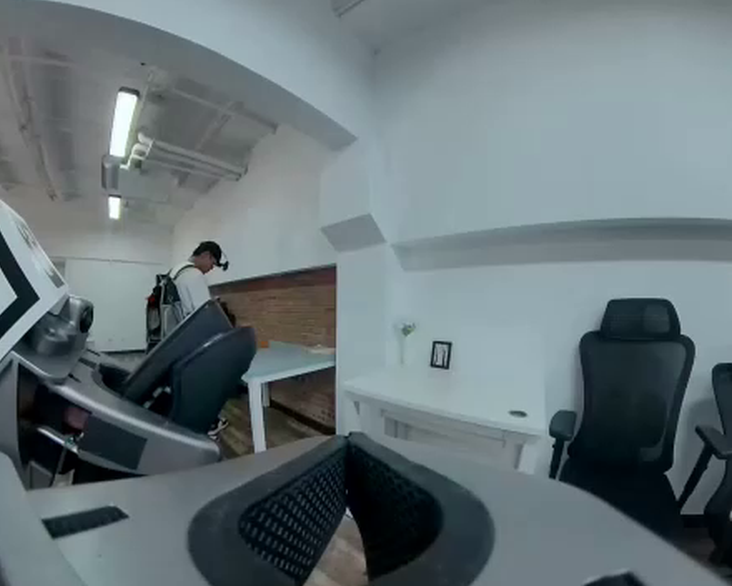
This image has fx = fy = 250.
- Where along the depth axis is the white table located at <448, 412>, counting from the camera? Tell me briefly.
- Maybe 0.76 m.
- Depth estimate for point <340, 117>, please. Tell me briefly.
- Somewhere near 1.28 m.
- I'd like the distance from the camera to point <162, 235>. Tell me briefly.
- Roughly 4.43 m from the viewpoint.
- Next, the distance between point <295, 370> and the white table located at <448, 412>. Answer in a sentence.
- I get 0.95 m.
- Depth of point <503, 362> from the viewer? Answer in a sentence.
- It's 1.16 m away.
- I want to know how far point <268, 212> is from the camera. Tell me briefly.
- Somewhere near 2.34 m.
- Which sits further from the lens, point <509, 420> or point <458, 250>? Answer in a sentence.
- Point <458, 250> lies farther out.
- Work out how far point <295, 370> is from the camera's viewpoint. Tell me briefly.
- About 1.41 m from the camera.
